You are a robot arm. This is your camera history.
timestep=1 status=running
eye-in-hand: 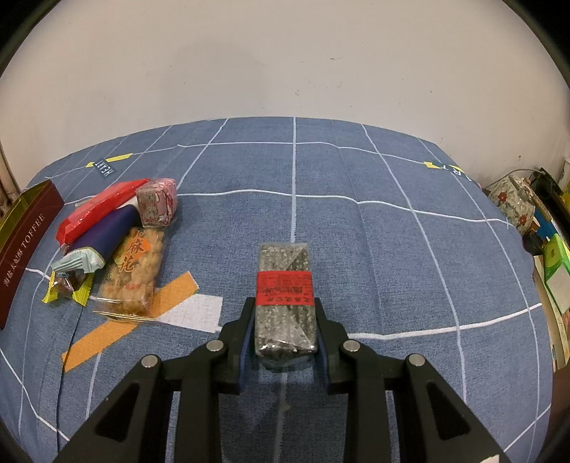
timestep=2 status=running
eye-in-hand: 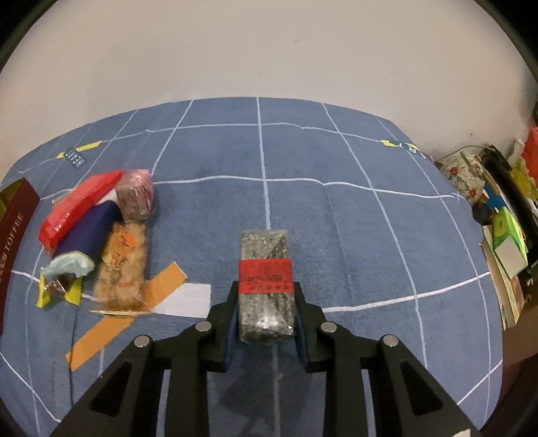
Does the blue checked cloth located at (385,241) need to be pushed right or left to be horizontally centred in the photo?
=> Left.
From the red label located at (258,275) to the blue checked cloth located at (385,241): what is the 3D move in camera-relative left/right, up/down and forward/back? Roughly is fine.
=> 114mm to the right / 12mm up / 70mm forward.
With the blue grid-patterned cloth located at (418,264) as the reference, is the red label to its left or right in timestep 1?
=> Left.
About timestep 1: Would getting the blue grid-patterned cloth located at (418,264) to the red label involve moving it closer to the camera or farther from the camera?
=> Closer.
